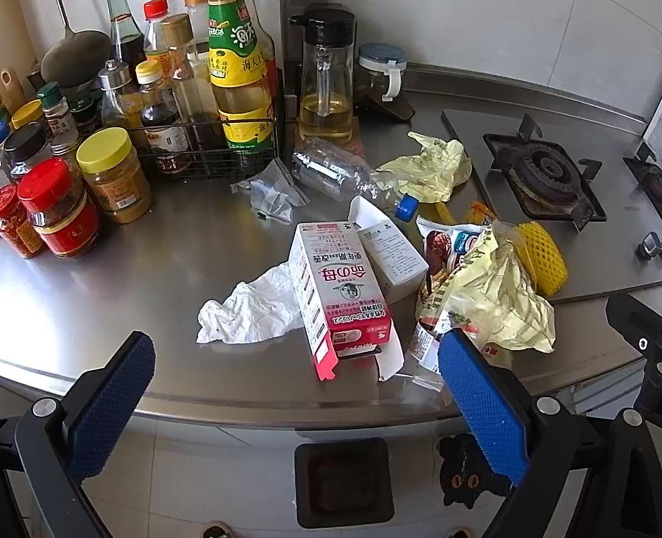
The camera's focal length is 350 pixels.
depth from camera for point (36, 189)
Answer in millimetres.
268
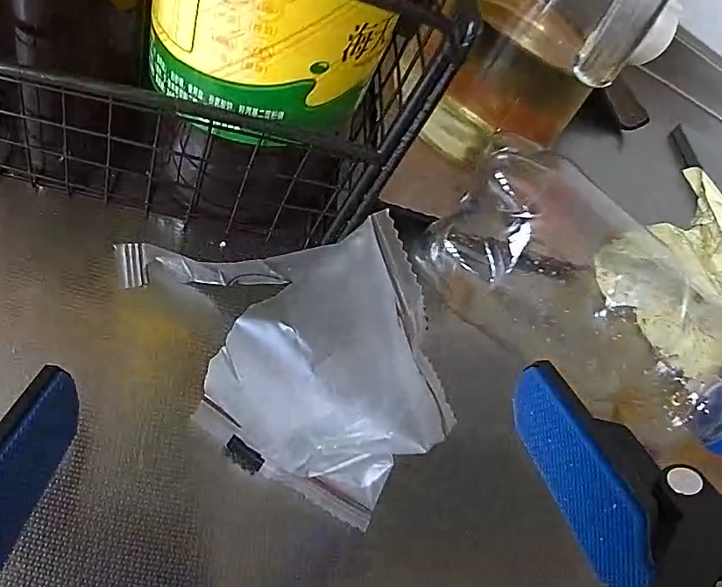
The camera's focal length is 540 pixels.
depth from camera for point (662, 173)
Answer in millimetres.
317
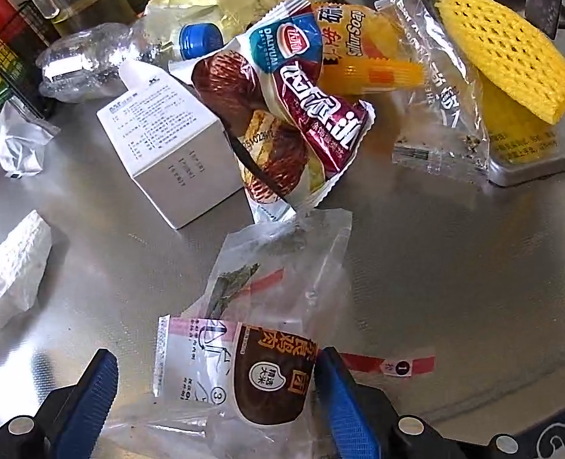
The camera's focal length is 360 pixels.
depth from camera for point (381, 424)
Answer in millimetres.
73
